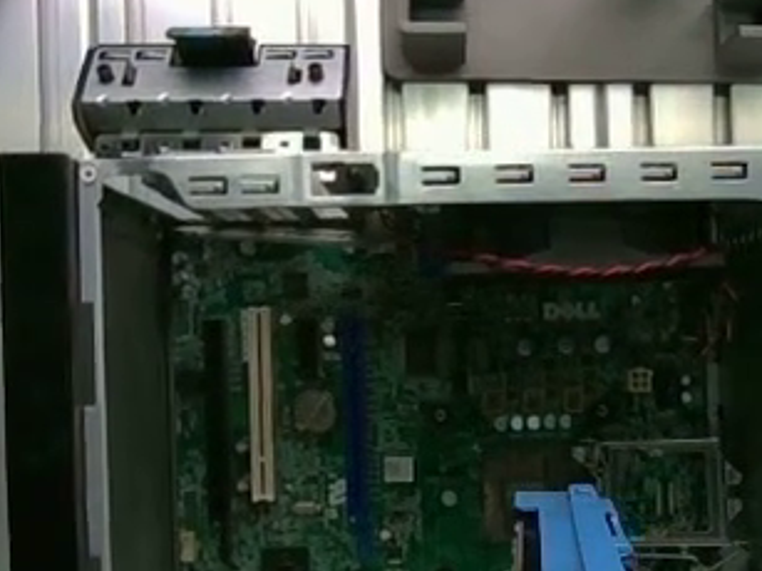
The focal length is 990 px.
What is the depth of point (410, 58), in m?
0.451
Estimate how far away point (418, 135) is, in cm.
46.6
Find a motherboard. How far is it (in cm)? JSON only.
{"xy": [368, 398], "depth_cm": 44.4}
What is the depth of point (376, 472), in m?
0.444
